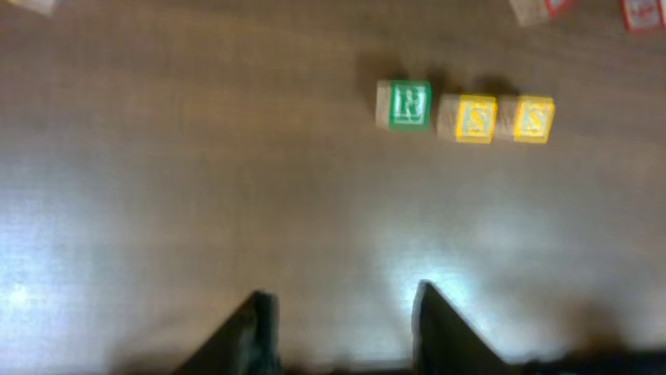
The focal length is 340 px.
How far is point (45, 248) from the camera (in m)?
0.257
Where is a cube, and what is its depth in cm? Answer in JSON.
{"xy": [403, 95], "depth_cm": 24.6}
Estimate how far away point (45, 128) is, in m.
0.236
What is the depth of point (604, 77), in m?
0.306
